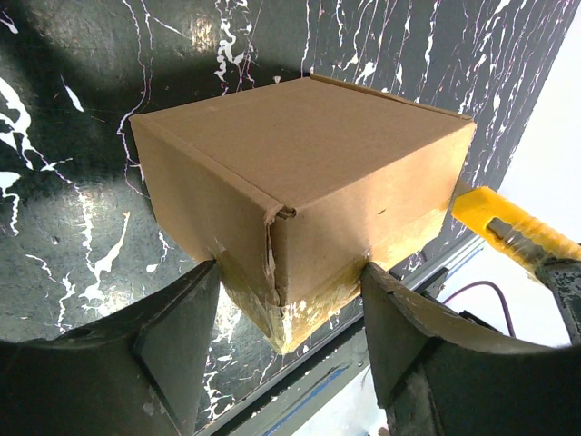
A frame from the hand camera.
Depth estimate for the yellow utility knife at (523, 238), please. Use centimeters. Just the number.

15.0

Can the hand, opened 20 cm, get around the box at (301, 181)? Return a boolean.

True

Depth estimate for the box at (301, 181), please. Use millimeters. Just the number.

104

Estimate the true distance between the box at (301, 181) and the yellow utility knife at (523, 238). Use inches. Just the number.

4.3

